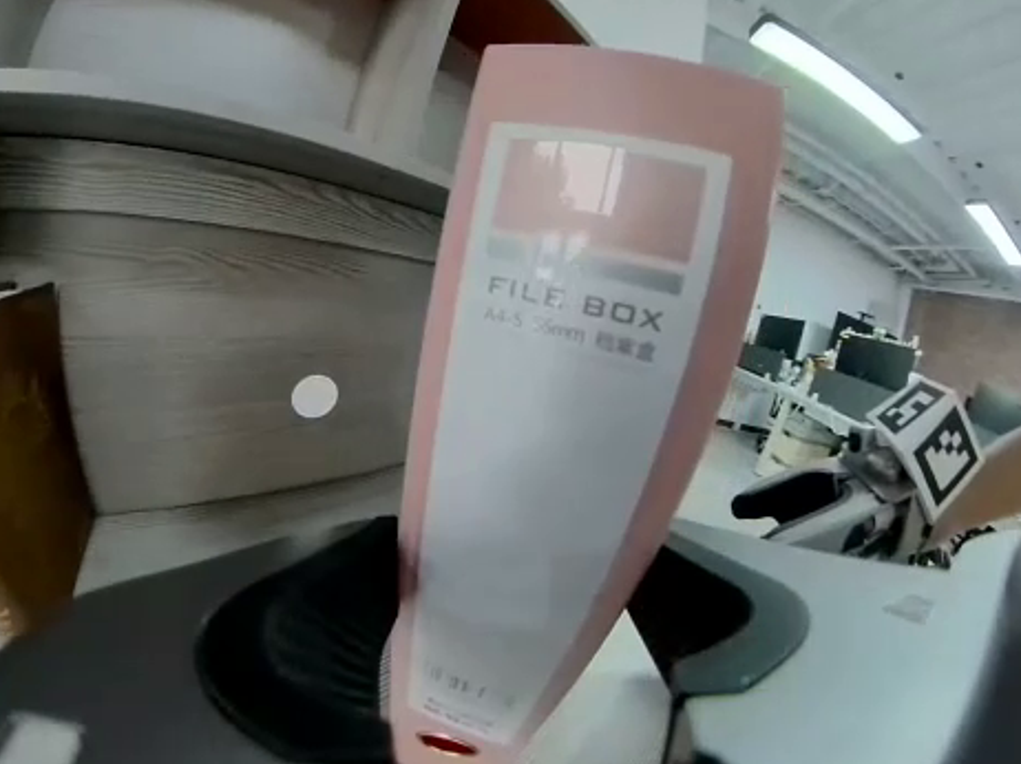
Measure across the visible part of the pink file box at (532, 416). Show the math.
Physical size ≈ 7.0 cm
Endpoints: (415, 390), (698, 454)
Size in the image = √((698 − 415)² + (454 − 390)²) = 290 px
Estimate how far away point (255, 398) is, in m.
0.28
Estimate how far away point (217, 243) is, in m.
0.22
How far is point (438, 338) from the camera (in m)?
0.08
